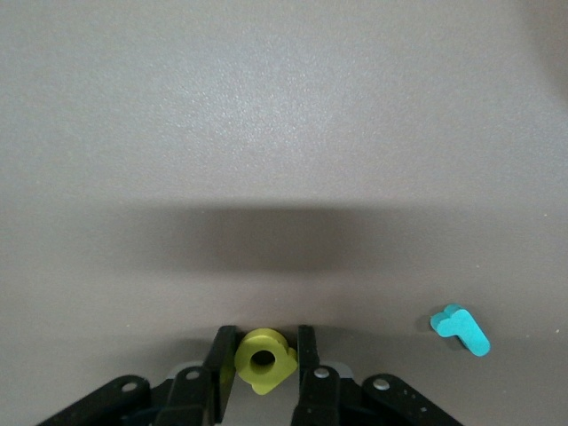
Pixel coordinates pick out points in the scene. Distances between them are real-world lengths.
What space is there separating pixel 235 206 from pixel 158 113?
0.163 feet

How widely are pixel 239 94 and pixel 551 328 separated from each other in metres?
0.179

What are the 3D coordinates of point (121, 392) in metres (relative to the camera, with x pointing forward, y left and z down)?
(0.105, 0.051, 0.054)

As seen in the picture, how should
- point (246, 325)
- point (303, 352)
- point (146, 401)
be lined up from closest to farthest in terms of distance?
point (146, 401), point (303, 352), point (246, 325)

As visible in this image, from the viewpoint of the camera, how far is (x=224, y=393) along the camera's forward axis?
133 millimetres

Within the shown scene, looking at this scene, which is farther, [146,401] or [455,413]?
[455,413]

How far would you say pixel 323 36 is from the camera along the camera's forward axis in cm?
14.0

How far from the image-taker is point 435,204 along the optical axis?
0.151 meters

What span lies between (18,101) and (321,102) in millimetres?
124

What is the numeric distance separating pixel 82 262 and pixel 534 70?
211 millimetres

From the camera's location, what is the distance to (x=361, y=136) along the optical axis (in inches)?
5.75

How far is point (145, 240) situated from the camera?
0.485 ft

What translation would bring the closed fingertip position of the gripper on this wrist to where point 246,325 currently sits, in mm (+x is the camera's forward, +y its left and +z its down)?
(-10, 8, -13)

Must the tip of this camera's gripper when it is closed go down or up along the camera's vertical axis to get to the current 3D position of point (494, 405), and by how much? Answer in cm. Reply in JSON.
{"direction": "down", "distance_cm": 2.9}

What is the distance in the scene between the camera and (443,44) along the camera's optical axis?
14.2 cm

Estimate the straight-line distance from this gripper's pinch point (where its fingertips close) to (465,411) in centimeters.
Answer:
10.2

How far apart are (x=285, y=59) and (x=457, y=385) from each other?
0.551ft

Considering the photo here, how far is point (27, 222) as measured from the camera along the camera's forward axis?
145mm

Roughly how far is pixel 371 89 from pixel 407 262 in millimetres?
77

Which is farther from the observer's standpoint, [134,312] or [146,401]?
[134,312]

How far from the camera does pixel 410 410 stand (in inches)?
3.80

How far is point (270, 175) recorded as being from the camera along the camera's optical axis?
5.77 inches

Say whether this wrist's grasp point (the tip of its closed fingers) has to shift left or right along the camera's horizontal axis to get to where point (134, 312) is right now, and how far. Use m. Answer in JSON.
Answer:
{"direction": "left", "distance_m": 0.057}

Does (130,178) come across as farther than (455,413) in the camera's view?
No

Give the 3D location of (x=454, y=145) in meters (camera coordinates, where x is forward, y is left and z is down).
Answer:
(0.148, -0.073, -0.031)

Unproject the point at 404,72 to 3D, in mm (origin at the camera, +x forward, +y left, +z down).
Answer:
(143, -49, -61)

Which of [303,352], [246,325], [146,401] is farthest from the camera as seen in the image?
[246,325]
